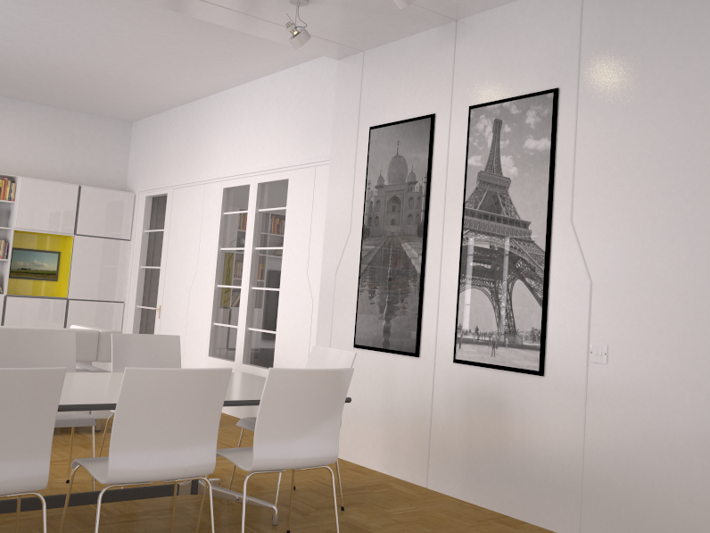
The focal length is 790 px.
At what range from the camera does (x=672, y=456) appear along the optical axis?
13.3 ft

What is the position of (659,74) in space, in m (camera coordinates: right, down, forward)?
(1.69, -1.06, 4.27)

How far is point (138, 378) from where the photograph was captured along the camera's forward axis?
324 cm

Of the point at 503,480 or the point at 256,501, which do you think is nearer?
the point at 256,501

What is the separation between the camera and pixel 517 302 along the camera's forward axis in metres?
4.96

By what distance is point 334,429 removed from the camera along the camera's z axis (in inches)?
153

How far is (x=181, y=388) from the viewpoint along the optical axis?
11.0 feet

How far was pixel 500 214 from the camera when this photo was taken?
202 inches

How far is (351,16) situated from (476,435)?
310cm

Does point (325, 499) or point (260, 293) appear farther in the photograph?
point (260, 293)

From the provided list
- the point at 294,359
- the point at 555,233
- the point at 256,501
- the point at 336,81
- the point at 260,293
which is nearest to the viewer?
the point at 256,501

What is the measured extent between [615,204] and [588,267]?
0.40 m

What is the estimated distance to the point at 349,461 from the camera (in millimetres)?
6245

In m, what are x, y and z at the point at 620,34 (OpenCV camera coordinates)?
(1.55, -1.35, 4.50)

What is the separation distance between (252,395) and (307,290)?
305cm

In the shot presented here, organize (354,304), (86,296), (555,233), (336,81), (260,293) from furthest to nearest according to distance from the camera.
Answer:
(86,296), (260,293), (336,81), (354,304), (555,233)

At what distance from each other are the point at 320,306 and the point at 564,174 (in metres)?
2.68

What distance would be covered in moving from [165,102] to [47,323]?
3159mm

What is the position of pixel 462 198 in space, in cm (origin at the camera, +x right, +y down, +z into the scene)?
(75, -47, 546)

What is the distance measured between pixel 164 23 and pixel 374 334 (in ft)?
10.6

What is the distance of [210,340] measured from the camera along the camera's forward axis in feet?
28.5

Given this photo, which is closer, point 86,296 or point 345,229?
point 345,229

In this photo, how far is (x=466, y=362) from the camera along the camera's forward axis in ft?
17.4
